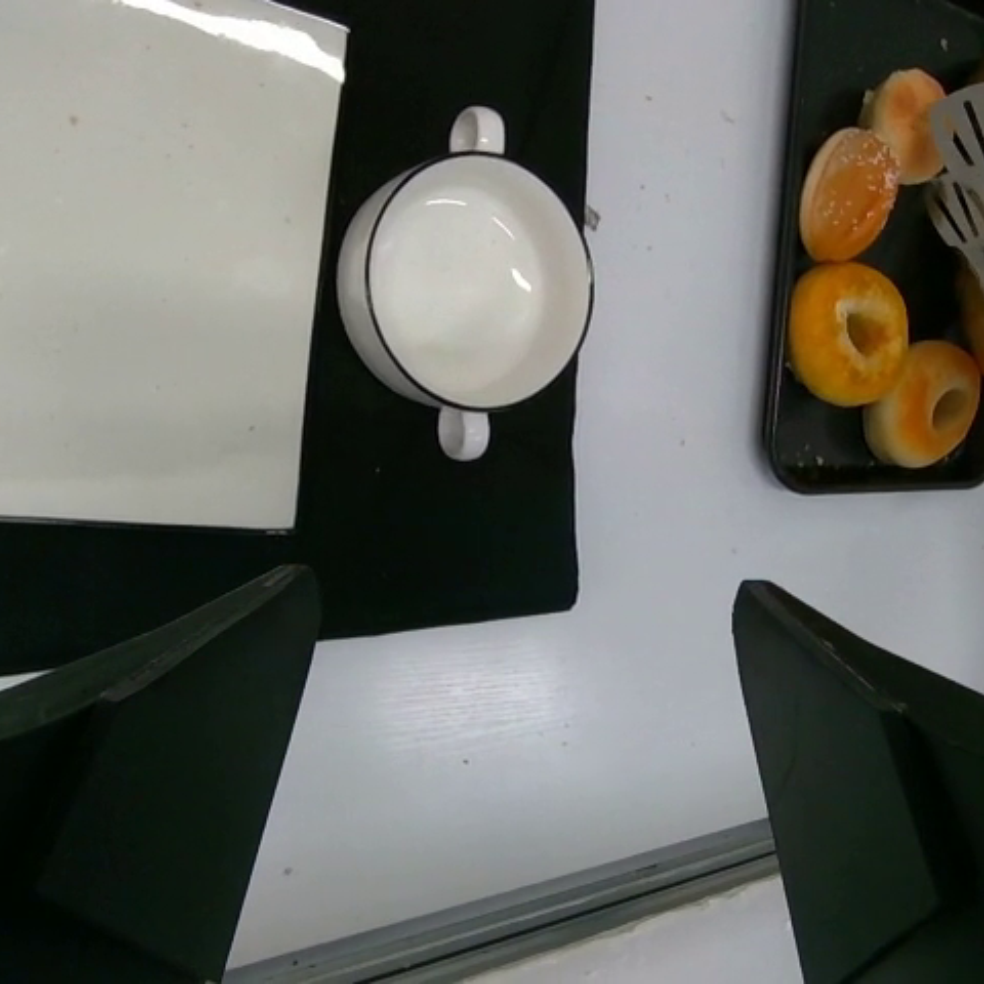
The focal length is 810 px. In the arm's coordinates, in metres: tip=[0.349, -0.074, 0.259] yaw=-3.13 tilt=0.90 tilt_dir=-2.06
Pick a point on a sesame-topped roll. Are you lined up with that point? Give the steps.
Sesame-topped roll: pixel (851, 191)
Going straight down, the gripper lands at: (271, 480)
Gap right in the image: about 0.315 m
Gap up in the image: about 0.152 m
Image right, in the arm's axes = (cos(yaw), sin(yaw)) = (cos(-3.13), sin(-3.13)) = (-1.000, -0.012)
Image up, in the arm's axes = (-sin(yaw), cos(yaw)) = (0.012, -1.000)
Move = gap right * image right + gap up * image up = 0.315 * (-1.000, -0.012) + 0.152 * (0.012, -1.000) = (-0.313, -0.156) m
Goal = tip + move = (0.349, -0.074) + (-0.313, -0.156) = (0.036, -0.230) m
Length of the move = sqrt((-0.313)^2 + (-0.156)^2) = 0.350 m
Lined up (within 0.02 m)? 0.350 >= 0.02, so no
